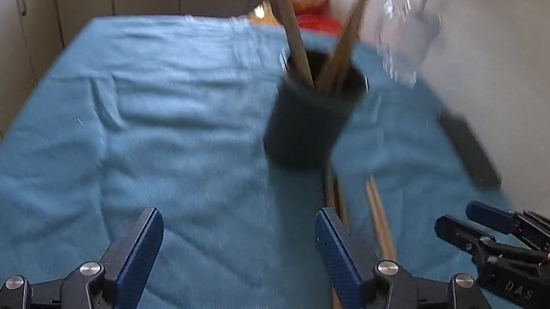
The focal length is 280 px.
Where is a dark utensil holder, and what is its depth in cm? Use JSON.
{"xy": [306, 124], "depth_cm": 23.9}
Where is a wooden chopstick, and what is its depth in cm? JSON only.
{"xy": [288, 17], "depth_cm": 23.4}
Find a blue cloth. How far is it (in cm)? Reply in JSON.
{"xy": [151, 112], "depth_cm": 31.2}
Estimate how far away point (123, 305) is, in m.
0.07
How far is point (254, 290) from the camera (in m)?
0.19
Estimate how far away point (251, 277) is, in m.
0.20
